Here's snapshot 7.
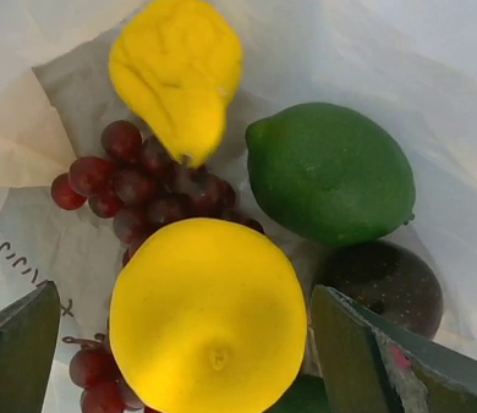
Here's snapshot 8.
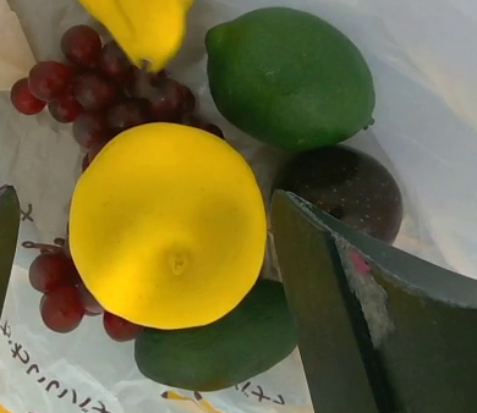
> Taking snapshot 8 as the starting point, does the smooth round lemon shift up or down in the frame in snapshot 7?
Down
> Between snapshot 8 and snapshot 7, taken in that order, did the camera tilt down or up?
Up
